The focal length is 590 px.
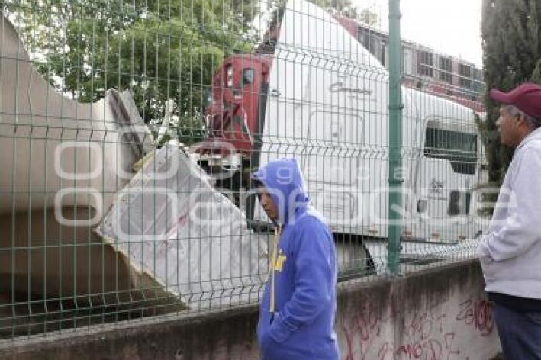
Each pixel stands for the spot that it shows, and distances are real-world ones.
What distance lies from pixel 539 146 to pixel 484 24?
2.99m

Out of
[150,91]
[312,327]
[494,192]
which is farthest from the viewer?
[494,192]

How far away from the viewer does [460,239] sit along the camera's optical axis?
18.8ft

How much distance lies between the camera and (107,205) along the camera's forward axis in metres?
3.48

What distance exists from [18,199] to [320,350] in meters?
1.61

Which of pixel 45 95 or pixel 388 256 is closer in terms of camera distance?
pixel 45 95

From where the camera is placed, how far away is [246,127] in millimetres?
3622

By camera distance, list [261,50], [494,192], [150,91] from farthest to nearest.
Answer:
[494,192], [261,50], [150,91]

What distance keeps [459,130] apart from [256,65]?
9.35 feet

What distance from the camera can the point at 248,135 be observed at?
360cm

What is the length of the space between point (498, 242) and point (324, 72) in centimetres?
173

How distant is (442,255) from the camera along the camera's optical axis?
529 cm

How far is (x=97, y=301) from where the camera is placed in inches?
126

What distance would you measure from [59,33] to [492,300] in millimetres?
2722

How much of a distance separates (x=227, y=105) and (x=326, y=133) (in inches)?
32.4

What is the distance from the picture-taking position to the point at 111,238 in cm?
335

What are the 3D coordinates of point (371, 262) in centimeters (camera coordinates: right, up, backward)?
(78, -63, -453)

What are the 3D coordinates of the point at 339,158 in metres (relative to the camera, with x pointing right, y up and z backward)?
(0.51, 0.16, -4.33)

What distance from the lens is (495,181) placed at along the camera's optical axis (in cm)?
570

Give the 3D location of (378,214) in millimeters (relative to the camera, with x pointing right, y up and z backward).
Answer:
(866, -278, -4742)

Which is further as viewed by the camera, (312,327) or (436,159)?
(436,159)

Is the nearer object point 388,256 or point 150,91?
point 150,91

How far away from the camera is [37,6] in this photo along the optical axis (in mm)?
2817
